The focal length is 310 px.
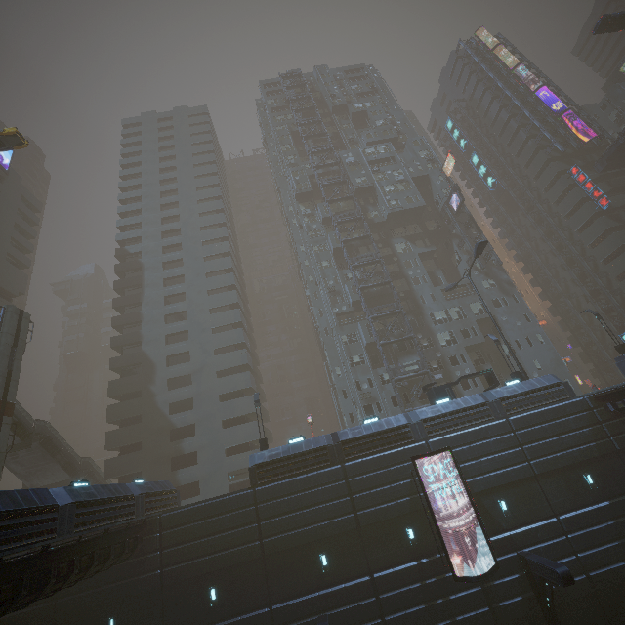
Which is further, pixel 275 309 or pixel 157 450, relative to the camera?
pixel 275 309

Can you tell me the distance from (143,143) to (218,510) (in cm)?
6463

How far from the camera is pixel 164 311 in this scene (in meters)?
42.5

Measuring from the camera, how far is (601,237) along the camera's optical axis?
45625 mm

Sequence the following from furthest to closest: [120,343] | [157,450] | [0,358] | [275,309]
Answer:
[275,309] → [120,343] → [157,450] → [0,358]

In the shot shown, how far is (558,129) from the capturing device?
50594mm

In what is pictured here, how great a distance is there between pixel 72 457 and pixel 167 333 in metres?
16.0

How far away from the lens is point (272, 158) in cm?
6059

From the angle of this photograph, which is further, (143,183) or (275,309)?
(275,309)

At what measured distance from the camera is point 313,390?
2749 inches

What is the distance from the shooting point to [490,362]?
4281 centimetres

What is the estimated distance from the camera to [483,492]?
20047mm

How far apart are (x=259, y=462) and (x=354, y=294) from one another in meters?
25.4

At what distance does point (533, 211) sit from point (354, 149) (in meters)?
31.8

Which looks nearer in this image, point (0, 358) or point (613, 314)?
point (0, 358)

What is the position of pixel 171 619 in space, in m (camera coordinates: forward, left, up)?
(17.64, 7.97, -17.34)

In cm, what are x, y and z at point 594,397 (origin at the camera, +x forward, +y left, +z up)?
(2223, -2005, -608)

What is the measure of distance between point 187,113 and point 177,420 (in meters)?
59.5

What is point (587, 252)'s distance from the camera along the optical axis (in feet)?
156

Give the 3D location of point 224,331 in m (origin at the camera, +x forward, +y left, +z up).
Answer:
(41.44, 11.72, -2.53)

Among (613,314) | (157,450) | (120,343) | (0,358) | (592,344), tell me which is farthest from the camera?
(592,344)

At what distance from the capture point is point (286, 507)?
19766mm

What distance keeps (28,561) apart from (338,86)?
263ft
